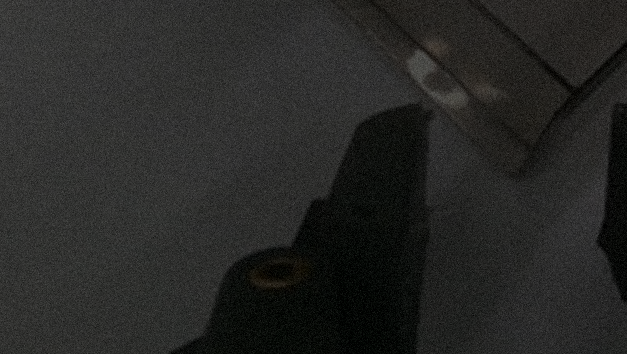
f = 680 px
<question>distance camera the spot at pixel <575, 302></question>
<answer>I'd say 4.7 inches.</answer>
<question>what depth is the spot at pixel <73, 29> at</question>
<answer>It's roughly 5.8 inches from the lens.</answer>
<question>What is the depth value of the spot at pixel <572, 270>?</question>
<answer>Depth: 4.8 inches.</answer>
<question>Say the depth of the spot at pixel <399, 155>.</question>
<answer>The spot at pixel <399, 155> sits about 3.3 inches away.</answer>
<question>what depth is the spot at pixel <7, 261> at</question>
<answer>Depth: 5.2 inches.</answer>
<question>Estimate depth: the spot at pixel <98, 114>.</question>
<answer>Depth: 5.5 inches.</answer>
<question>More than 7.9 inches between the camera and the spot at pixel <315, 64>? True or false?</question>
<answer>false</answer>
